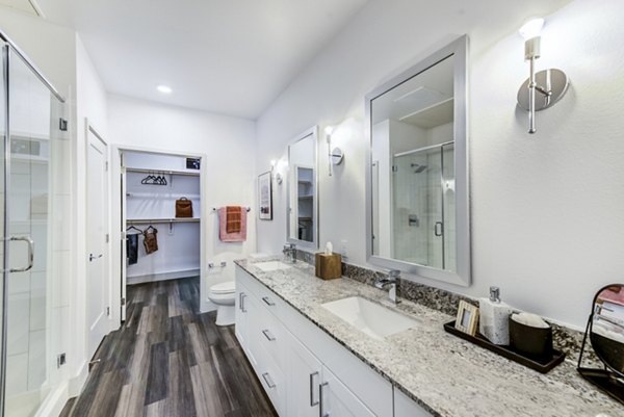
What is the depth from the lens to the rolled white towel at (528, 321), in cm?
87.0
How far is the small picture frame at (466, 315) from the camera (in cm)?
102.3
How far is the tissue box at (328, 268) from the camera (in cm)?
187.8
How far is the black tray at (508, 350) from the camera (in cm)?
83.5
